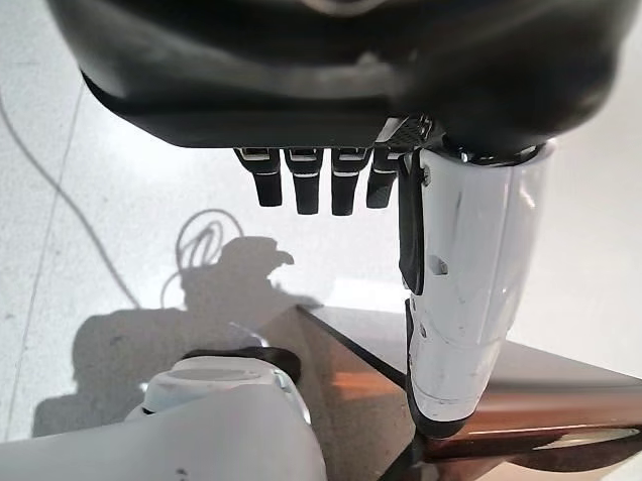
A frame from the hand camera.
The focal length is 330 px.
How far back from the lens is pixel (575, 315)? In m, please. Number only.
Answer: 0.763
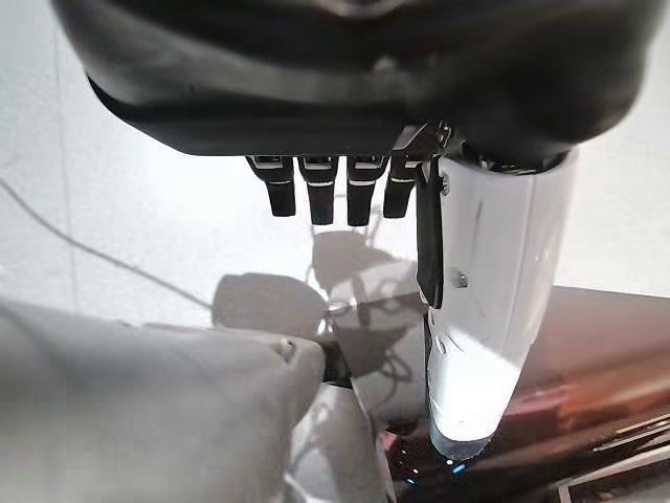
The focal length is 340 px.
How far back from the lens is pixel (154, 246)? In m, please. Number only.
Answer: 0.528
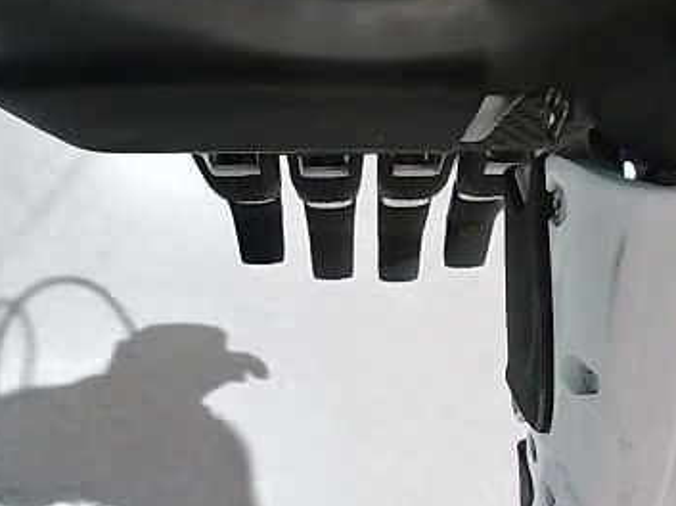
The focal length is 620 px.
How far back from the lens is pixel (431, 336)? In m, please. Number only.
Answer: 0.650
